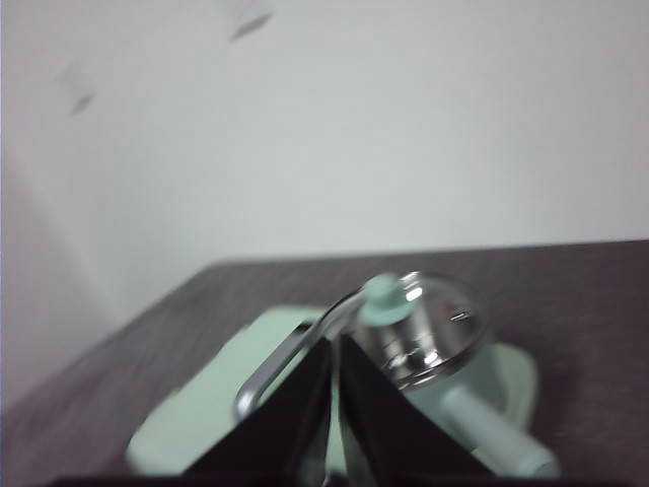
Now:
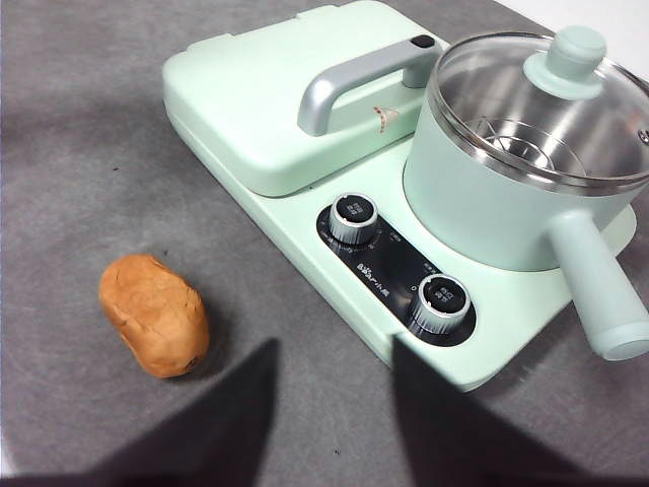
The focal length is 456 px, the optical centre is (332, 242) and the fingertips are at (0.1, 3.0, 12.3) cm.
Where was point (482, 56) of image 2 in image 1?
[337, 322]
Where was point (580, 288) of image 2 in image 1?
[489, 448]
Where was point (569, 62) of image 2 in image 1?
[382, 300]
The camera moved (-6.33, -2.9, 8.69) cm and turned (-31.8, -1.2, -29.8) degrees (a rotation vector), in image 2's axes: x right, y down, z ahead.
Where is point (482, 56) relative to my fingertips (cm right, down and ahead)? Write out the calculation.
Match in image 1: (337, 322)
Lens distortion: small
Corrected for the turn = (337, 322) rotated by (31.8, 1.2, 29.8) degrees = (373, 65)
Disparity in x = 373 − 482 = -109 px
Pixels from centre = 373 − 332 = 41 px
Depth = (focal length × move right − pixels from centre × move ahead) / disparity = (456 × (-6.33) − 41 × 8.69) / (-109) = (-2886.48 − 356.29) / (-109) = -3242.77 / (-109) = 29.8 cm
Right of the camera ≈ 9.7 cm
Down from the camera ≈ -12.0 cm
Offset = (right, down, depth) − fingertips = (9.7, -12.0, 29.8) − (0.1, 3.0, 12.3) = (9.6, -15.0, 17.5) cm
Is that point where the fingertips would close? no
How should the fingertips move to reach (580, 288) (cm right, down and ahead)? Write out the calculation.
Match in image 1: (489, 448)
Lens distortion: small
Corrected for the turn = (489, 448) rotated by (31.8, 1.2, 29.8) degrees = (432, 239)
Disparity in x = 432 − 580 = -148 px
Pixels from centre = 432 − 332 = 100 px
Depth = (focal length × move right − pixels from centre × move ahead) / disparity = (456 × (-6.33) − 100 × 8.69) / (-148) = (-2886.48 − 869) / (-148) = -3755.48 / (-148) = 25.4 cm
Right of the camera = (x − centre x) × depth / focal length = (580 − 332) × 25.4 / 456 = 13.8 cm
Down from the camera = (y − centre y) × depth / focal length = (288 − 242) × 25.4 / 456 = 2.6 cm
Offset = (right, down, depth) − fingertips = (13.8, 2.6, 25.4) − (0.1, 3.0, 12.3) = (13.7, -0.4, 13.1) cm
Is that point where the fingertips would close? no
